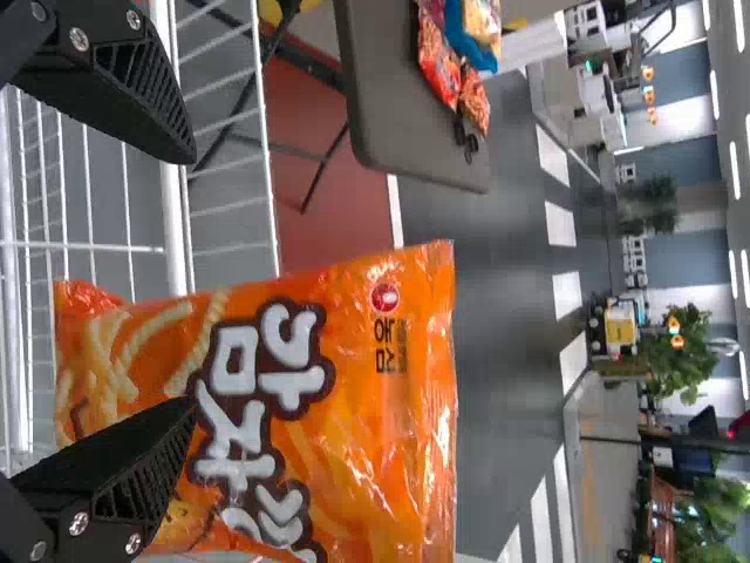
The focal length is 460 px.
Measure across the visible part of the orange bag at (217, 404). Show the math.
Actual size: about 20.8 cm
Opposite edges: (57, 407), (456, 402)
Size in pixels = sqrt((456 - 57)^2 + (407 - 402)^2) = 399 px
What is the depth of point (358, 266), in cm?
22.2
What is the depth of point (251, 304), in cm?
22.5
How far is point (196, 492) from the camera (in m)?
0.221
